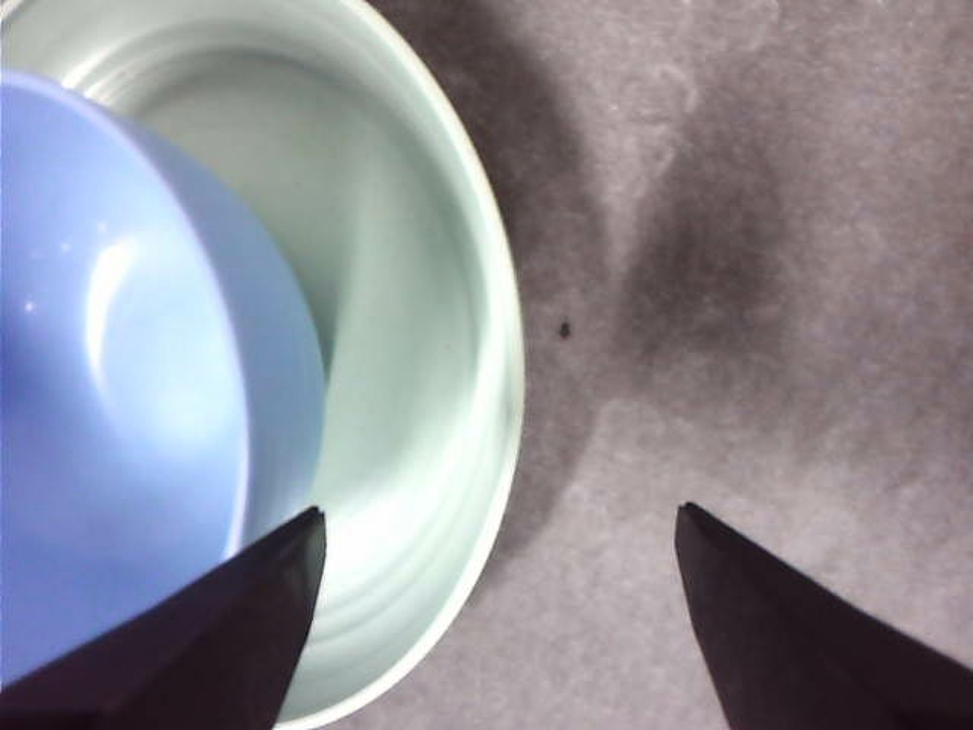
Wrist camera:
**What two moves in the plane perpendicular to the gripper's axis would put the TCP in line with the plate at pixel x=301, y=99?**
Left 5 centimetres, up 7 centimetres.

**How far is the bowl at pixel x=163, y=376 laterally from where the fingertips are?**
Left 10 centimetres.

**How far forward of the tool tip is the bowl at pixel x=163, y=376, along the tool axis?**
8 centimetres.

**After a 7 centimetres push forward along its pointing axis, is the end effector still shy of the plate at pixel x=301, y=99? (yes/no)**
Yes.

